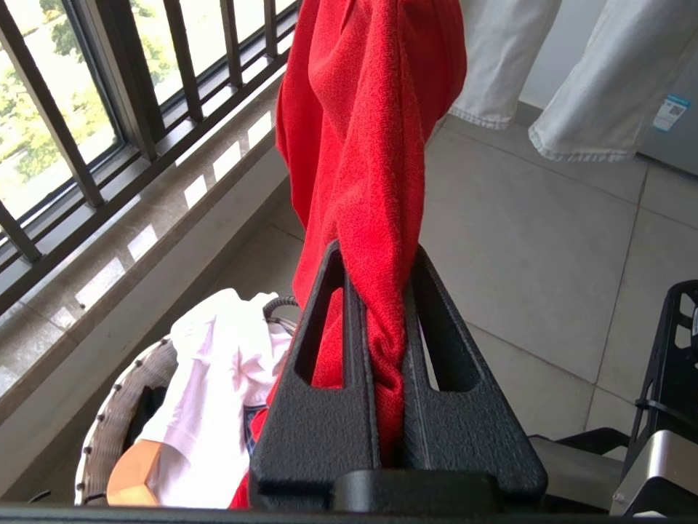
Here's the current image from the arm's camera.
The surface at 616,76 has a depth from the camera of seventy centimetres.
Of the surface at 519,311 and the surface at 567,187, the more remote from the camera is the surface at 567,187.
From the camera's viewpoint, the farther of the surface at 48,467 and the surface at 17,110 is the surface at 48,467.
Measured from the camera, the surface at 515,60 is seventy-five centimetres away.
The distance from the surface at 163,195 to the surface at 567,187 is one hundred ten centimetres.
